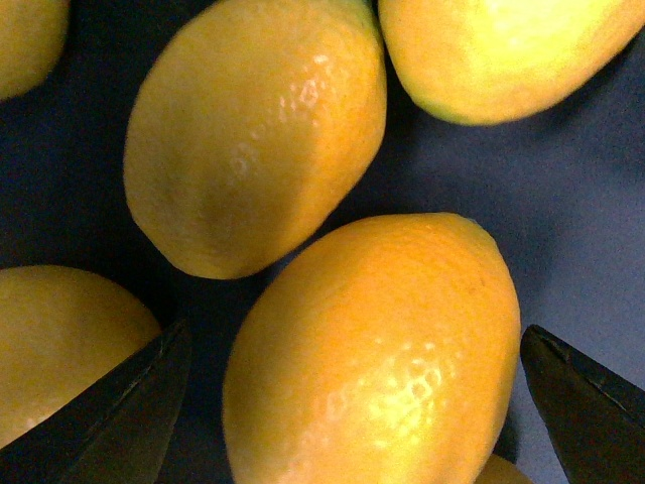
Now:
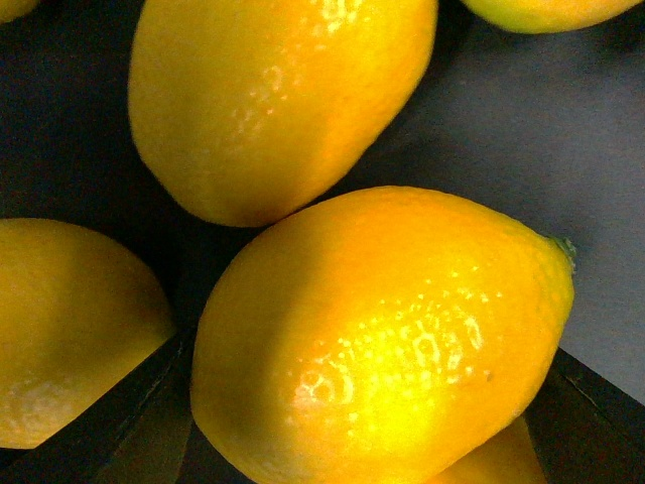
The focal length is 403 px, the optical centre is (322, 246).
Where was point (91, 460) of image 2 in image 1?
on the gripper
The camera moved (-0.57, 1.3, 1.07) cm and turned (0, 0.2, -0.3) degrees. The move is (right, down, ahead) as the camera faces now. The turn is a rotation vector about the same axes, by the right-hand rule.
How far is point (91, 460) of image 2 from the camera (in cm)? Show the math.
Same point in image 1: it moves with the camera, so can't triangulate
Depth ~ 5.8 cm
